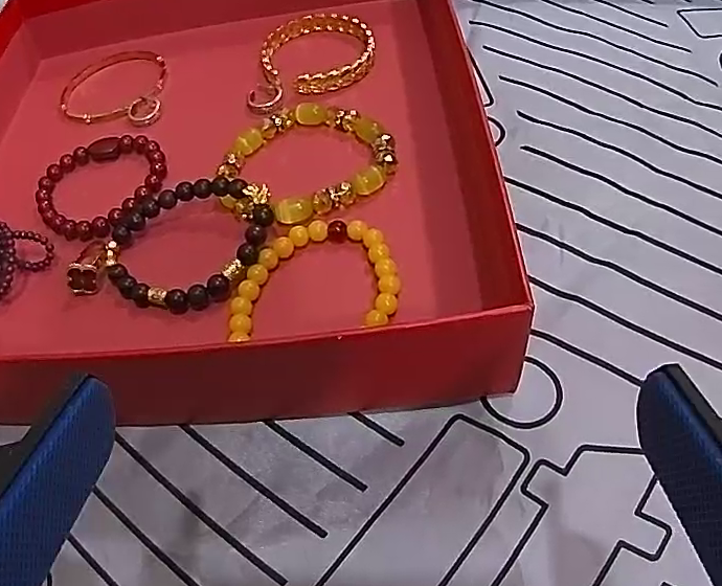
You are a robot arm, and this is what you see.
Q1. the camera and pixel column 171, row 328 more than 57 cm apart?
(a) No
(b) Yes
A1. a

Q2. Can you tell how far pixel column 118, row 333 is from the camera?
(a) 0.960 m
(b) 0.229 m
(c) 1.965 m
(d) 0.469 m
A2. b

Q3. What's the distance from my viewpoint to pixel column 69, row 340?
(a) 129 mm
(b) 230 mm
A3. b

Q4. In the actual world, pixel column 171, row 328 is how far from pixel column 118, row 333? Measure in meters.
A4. 0.021 m

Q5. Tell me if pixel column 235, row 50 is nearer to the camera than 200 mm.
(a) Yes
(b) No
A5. b

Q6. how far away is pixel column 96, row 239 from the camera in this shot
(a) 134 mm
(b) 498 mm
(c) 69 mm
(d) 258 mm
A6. d

